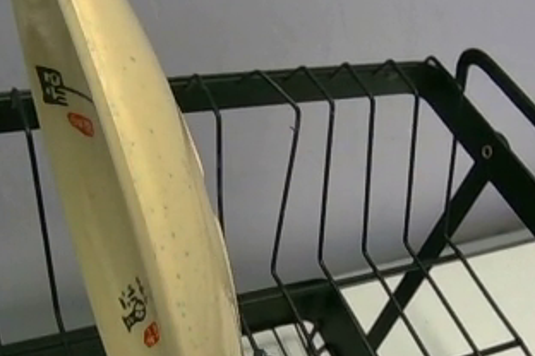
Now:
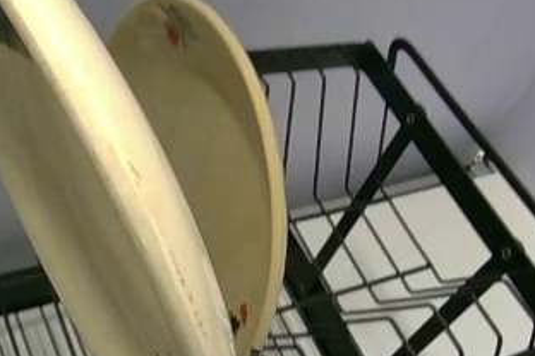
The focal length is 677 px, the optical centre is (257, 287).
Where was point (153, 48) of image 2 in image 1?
hidden
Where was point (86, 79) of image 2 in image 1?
moved
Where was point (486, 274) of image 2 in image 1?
out of view
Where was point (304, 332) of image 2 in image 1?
out of view
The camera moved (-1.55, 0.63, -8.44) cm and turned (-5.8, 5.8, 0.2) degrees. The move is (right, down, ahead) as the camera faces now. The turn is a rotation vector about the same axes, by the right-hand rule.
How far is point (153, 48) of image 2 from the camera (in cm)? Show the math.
In image 1: hidden, so can't triangulate
Estimated depth ≈ 25.0 cm
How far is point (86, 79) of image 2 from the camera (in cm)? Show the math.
In image 1: it moved, so can't triangulate
Estimated depth ≈ 9.7 cm
